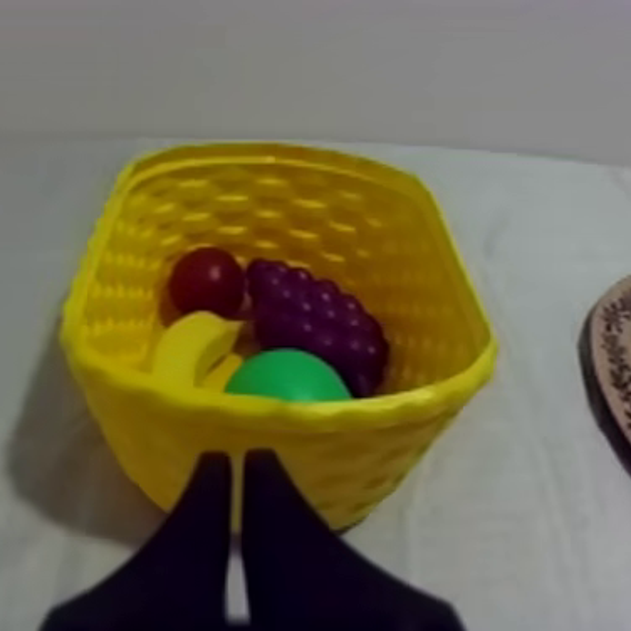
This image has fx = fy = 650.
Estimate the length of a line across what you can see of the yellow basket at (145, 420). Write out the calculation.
Actual span ≈ 19.0 cm
Opposite edges: (62, 308), (496, 358)
Span in pixels = √((496 − 62)² + (358 − 308)²) = 437 px
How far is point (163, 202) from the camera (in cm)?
41.8
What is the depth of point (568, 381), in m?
0.395
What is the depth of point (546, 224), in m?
0.554
